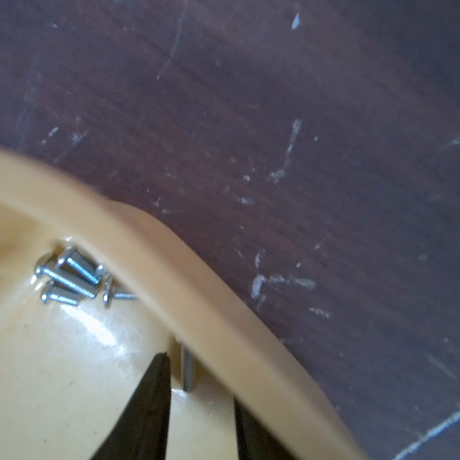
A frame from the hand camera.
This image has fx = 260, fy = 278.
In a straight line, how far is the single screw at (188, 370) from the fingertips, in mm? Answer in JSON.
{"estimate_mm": 5}
